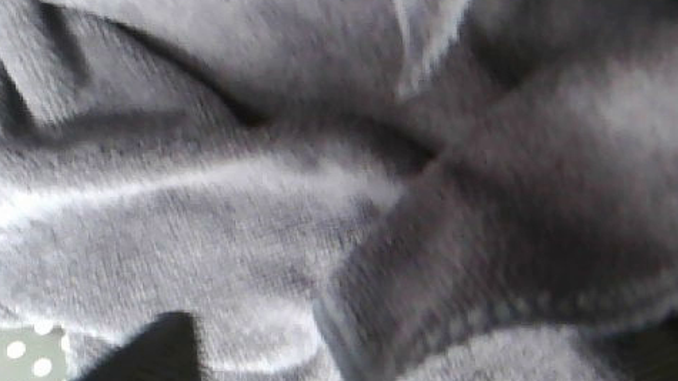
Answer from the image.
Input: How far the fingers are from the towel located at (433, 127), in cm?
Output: 4.7
